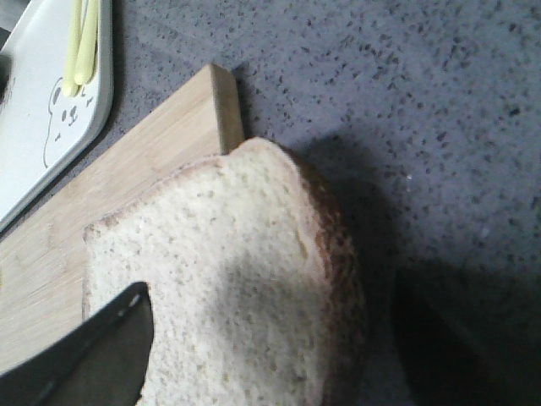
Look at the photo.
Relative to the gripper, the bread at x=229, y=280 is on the left.
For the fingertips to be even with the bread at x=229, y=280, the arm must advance 0.7 inches.
